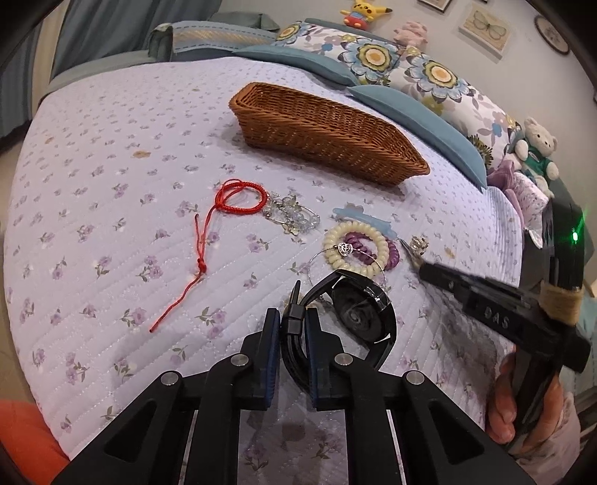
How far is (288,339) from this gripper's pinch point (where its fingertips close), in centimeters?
2.8

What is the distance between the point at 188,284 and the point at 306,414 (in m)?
0.10

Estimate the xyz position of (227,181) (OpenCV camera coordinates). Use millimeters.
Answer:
(-62, -69, 202)

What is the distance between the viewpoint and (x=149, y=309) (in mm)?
110

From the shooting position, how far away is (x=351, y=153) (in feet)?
0.88

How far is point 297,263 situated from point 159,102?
1.320ft

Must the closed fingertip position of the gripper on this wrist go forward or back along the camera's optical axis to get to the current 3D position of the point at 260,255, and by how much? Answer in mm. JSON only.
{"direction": "forward", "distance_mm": 33}

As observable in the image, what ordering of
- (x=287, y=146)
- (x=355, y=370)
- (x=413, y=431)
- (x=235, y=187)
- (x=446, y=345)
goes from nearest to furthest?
(x=413, y=431) → (x=355, y=370) → (x=446, y=345) → (x=235, y=187) → (x=287, y=146)

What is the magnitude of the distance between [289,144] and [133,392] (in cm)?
28.9

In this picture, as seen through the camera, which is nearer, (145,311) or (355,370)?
(355,370)

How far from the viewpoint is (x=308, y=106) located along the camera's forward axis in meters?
0.35

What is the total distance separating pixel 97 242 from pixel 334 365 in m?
0.17

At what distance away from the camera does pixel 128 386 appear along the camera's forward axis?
3.15 inches

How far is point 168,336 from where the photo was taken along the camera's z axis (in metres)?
0.11

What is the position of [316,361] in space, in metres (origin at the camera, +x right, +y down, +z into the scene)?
(0.008, 0.037, 0.075)

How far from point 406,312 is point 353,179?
20.0 cm

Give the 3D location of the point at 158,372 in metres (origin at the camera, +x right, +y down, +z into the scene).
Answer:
(-0.069, 0.059, 0.092)

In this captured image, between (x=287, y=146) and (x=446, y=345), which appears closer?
(x=446, y=345)

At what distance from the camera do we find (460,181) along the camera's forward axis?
1.821 ft

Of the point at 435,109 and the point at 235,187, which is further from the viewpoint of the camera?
the point at 435,109

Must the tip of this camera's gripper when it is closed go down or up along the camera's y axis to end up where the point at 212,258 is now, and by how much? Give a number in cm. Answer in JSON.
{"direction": "up", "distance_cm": 3.3}

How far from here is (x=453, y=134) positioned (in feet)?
2.01

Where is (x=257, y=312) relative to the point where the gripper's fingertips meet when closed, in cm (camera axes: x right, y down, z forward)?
(-2.1, -0.1, 0.4)

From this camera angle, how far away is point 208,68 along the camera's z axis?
580mm

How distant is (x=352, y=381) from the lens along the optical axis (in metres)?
0.06

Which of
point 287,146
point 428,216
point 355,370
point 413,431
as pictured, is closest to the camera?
point 413,431

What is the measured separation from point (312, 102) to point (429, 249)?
0.32 m
